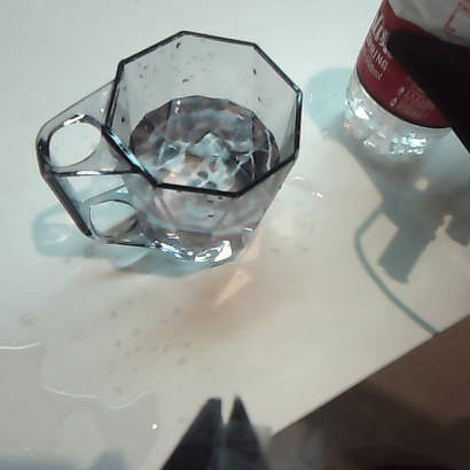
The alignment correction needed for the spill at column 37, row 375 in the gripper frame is 4.2 in left and 4.4 in down.
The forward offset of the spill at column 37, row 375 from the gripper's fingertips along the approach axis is 4.6 in.
